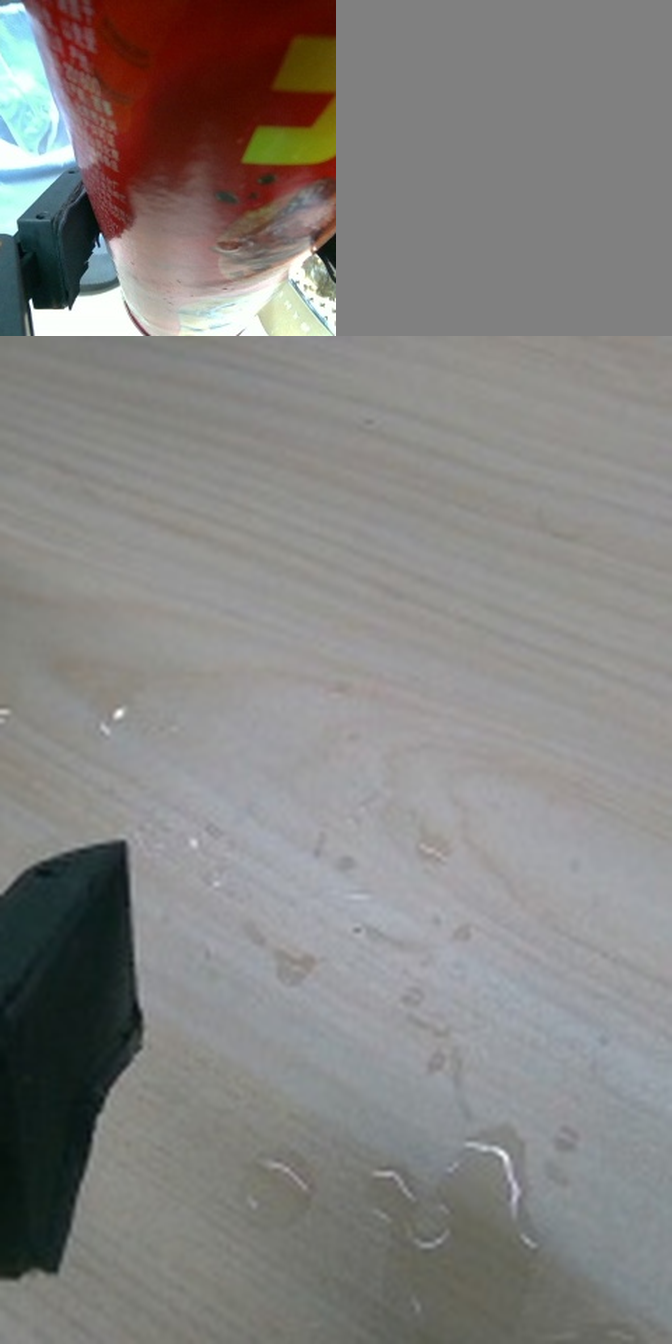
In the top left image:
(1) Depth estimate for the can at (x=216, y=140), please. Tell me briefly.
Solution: The range from the camera to the can at (x=216, y=140) is 4.1 centimetres.
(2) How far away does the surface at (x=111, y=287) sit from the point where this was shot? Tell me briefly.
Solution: The surface at (x=111, y=287) sits 38.8 centimetres from the camera.
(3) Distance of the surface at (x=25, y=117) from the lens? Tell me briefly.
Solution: The estimated depth of the surface at (x=25, y=117) from the camera is 34.8 centimetres.
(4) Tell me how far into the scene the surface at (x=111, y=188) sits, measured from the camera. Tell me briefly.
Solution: The surface at (x=111, y=188) sits 5.6 centimetres from the camera.
